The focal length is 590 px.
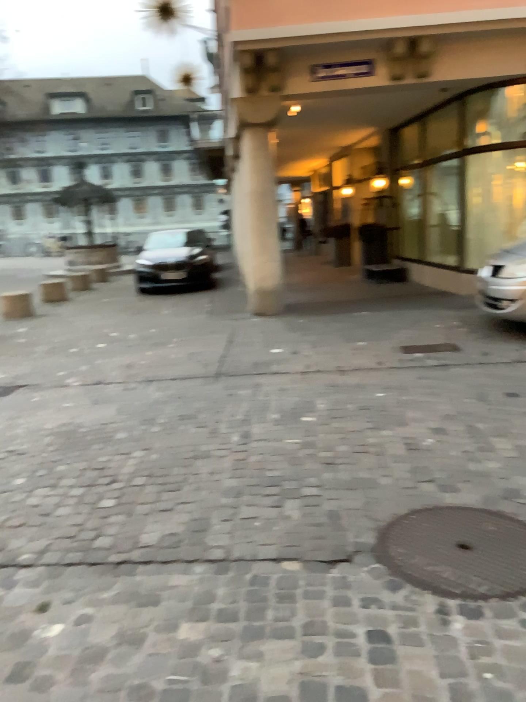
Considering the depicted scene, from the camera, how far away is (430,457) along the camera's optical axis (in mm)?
3262

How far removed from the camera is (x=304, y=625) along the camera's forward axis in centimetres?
201

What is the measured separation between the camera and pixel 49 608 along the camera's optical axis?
7.23 feet

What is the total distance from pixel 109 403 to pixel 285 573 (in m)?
2.67

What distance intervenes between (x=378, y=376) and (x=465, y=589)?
2.81m

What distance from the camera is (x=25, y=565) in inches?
99.5

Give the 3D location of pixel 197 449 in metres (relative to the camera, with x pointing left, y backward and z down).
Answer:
(0.40, -3.61, 0.65)

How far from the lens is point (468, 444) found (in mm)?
3387

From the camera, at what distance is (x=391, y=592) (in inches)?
85.2

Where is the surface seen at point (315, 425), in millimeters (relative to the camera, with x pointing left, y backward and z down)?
(-351, -3867, 539)

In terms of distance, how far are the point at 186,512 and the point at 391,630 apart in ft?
3.99

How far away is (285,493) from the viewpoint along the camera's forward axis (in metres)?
2.98

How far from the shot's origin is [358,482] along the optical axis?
305cm

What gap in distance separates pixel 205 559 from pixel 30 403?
2841 millimetres

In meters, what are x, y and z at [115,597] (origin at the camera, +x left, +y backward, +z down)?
(0.56, -2.24, 0.97)

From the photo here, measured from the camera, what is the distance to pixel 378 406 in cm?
415

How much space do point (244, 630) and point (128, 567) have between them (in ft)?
2.17

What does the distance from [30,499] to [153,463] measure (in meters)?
0.69
